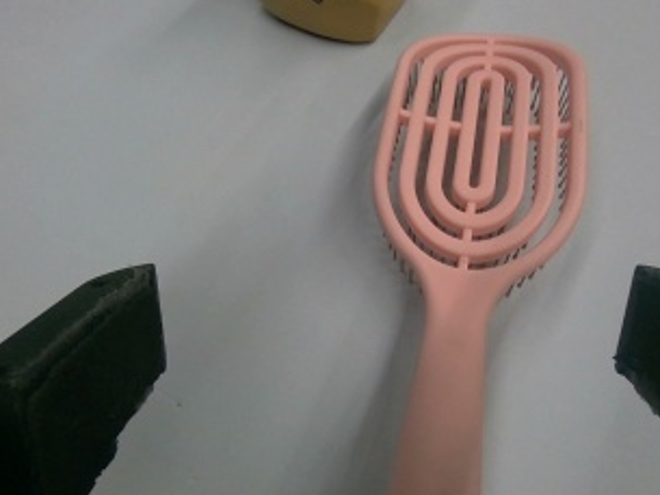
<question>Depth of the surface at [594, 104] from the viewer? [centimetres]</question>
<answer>Around 21.7 centimetres.</answer>
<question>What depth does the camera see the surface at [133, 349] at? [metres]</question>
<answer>0.078 metres.</answer>
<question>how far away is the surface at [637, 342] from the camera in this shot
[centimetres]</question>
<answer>That's 8.2 centimetres.</answer>
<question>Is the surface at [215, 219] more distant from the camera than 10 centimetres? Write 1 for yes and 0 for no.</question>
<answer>1</answer>
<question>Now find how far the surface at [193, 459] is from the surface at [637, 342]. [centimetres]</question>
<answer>approx 14.3 centimetres</answer>
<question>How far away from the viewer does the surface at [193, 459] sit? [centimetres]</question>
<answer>16.4 centimetres.</answer>
